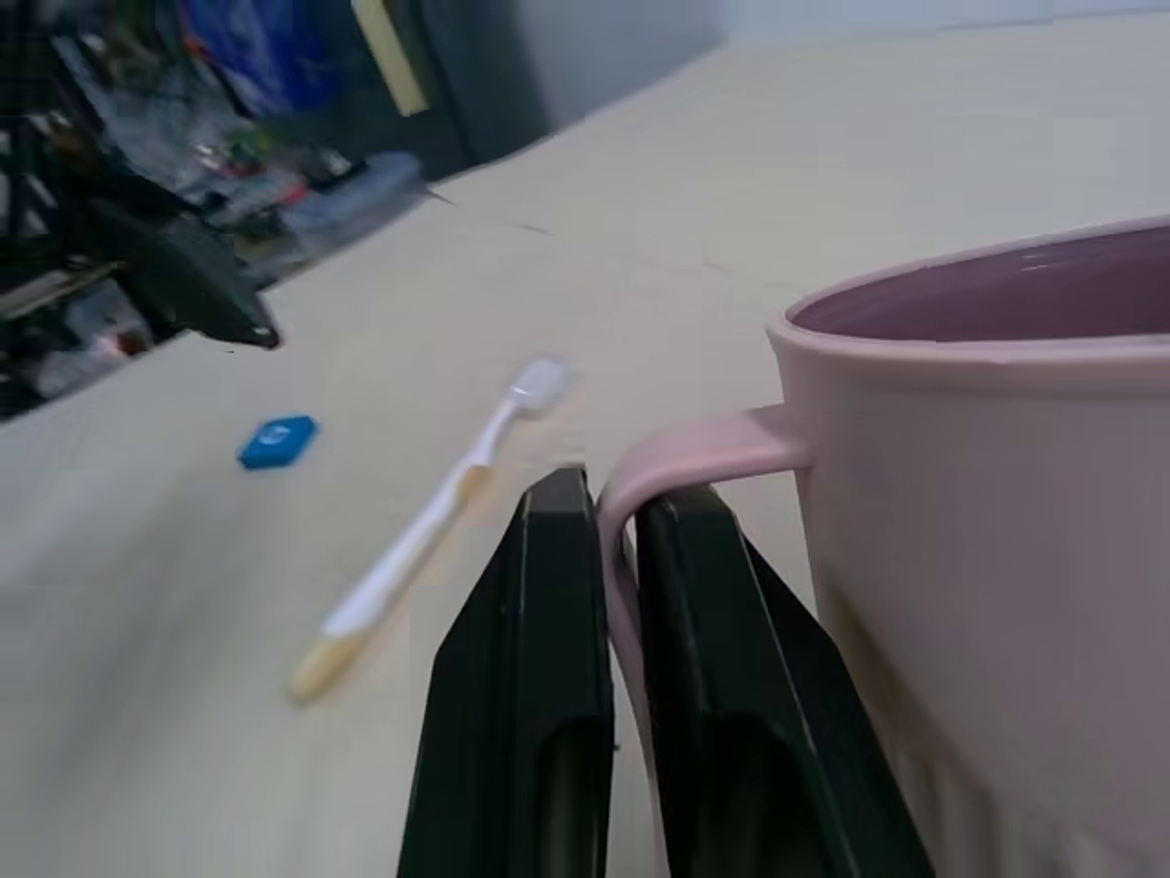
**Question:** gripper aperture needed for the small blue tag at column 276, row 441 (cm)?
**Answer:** It's about 4.0 centimetres across.

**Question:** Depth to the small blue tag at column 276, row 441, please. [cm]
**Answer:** The depth is 36.9 centimetres.

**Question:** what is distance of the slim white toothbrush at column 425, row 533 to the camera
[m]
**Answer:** The camera is 0.281 metres from the slim white toothbrush at column 425, row 533.

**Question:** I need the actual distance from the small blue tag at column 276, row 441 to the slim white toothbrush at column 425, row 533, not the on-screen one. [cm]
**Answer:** About 13.4 centimetres apart.

